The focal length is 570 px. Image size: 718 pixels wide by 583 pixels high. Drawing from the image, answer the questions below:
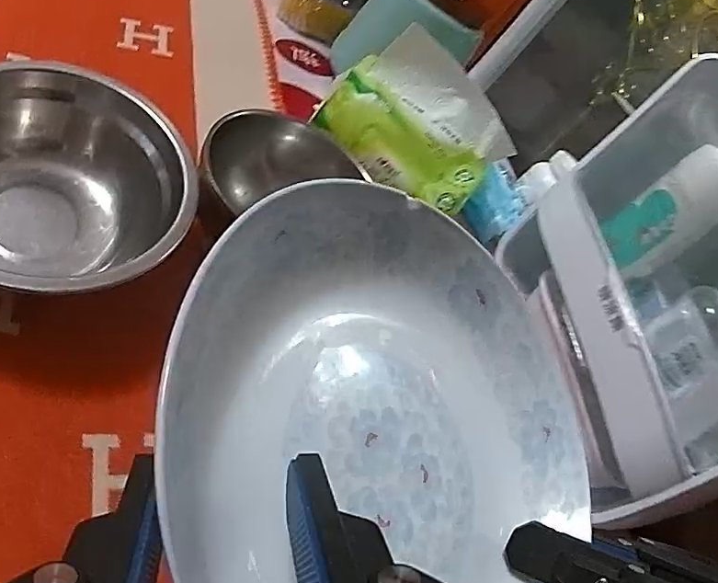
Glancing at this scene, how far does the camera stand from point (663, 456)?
30.1 centimetres

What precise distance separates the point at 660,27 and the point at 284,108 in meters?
0.459

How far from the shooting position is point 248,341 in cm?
14.3

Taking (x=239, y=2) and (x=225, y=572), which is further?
(x=239, y=2)

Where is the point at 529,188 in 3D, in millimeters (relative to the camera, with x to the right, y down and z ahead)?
(153, -90, 478)

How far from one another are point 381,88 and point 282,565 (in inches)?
14.33

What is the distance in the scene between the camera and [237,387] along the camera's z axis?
0.451 feet

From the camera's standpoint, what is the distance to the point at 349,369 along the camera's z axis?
0.170m

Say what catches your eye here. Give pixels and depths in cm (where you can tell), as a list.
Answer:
- white lidded storage box (712, 277)
- large steel bowl (40, 185): 26.8 cm
- green tissue pack (408, 130): 40.7 cm
- smaller steel bowl (270, 157): 32.5 cm

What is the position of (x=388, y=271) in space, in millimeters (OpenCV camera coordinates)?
(10, -7, 190)

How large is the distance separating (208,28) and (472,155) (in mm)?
253

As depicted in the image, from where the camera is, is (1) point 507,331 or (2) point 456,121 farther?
(2) point 456,121

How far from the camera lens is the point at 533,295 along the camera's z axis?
426 mm

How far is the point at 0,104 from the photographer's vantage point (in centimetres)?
24.4

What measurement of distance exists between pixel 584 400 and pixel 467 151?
203 mm

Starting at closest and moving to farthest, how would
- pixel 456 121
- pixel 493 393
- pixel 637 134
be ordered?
pixel 493 393
pixel 637 134
pixel 456 121

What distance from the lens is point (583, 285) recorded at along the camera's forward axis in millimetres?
370

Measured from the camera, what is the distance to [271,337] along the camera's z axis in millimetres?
151
